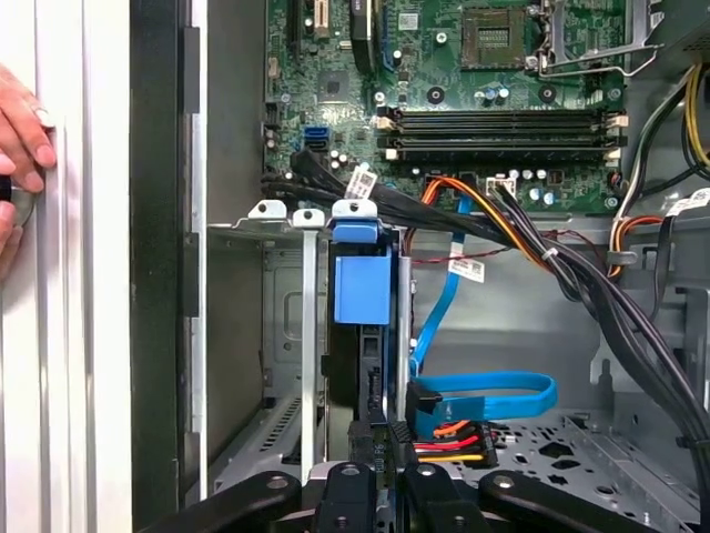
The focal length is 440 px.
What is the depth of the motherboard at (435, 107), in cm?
29.8
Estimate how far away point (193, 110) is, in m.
0.163
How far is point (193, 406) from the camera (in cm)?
16.8
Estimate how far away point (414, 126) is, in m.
0.297
